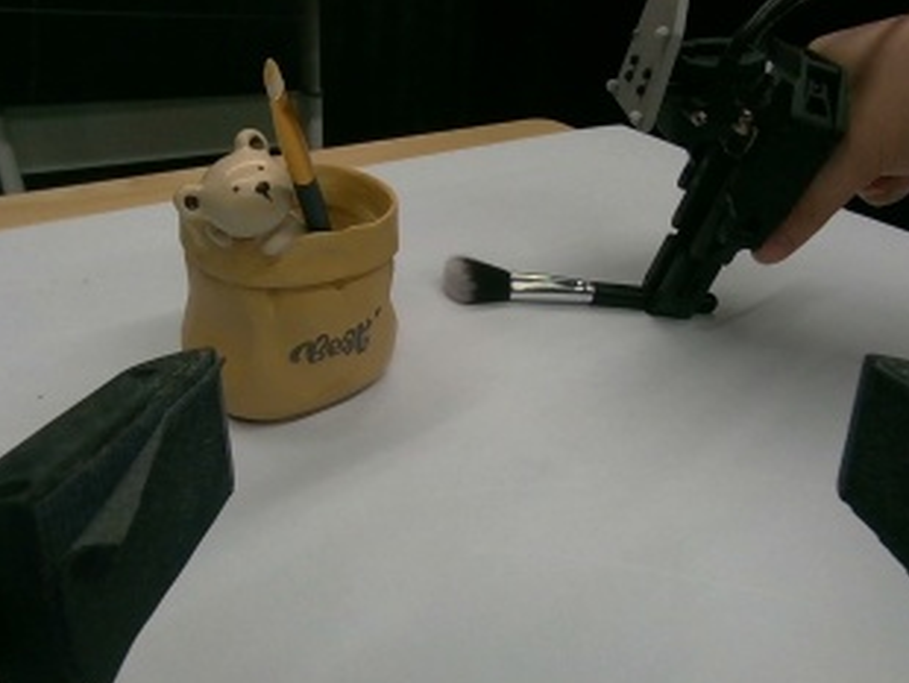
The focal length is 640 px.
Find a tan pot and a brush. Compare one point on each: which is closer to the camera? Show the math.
Tan pot: at (294, 315), depth ≈ 22.1 cm
Brush: at (288, 136), depth ≈ 17.0 cm
Comparison: 17.0 < 22.1
Closer to the camera: brush
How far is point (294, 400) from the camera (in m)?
0.240
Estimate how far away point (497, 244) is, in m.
0.401
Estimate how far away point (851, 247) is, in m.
0.473
